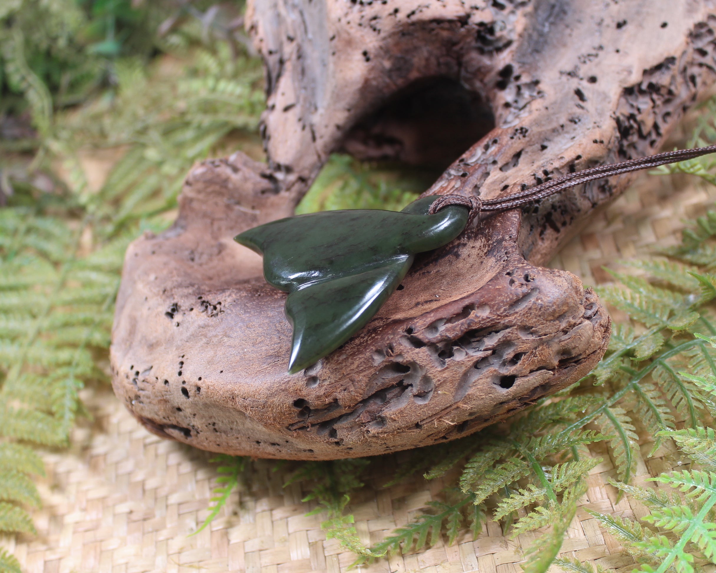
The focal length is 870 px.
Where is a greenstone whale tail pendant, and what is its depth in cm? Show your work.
Pixel: (344, 266)
Endpoints: (285, 301), (464, 206)
Size in pixels = √((464 - 285)² + (301 - 206)²) = 203 px
Actual size ≈ 4.4 cm
Depth = focal length · actual size / size in pixels = 870 · 4.4 / 203 = 18.9 cm
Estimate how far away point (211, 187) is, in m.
0.24
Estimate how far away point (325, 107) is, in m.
0.24
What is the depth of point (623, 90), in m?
0.22
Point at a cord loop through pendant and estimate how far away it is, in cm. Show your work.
Pixel: (459, 201)
Endpoints: (432, 202), (481, 207)
Size in pixels = √((481 - 432)² + (207 - 202)²) = 49 px
Actual size ≈ 1.1 cm
Depth = focal length · actual size / size in pixels = 870 · 1.1 / 49 = 19.5 cm
